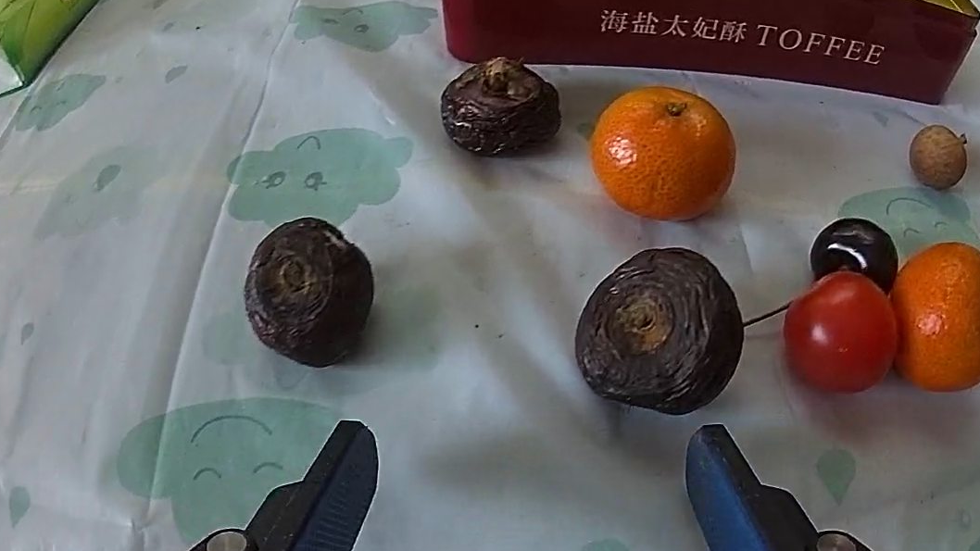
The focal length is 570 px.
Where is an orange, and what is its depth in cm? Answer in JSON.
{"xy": [663, 150], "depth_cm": 14.7}
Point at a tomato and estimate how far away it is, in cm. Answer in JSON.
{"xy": [838, 326], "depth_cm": 12.4}
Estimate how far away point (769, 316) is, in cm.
15.0
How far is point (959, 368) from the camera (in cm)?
11.7
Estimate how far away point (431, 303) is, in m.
0.153
